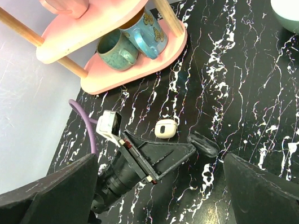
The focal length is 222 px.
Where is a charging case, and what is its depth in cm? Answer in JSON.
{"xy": [165, 128], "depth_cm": 50.7}
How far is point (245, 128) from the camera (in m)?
0.436
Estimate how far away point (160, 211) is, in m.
0.465
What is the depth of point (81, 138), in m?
0.690
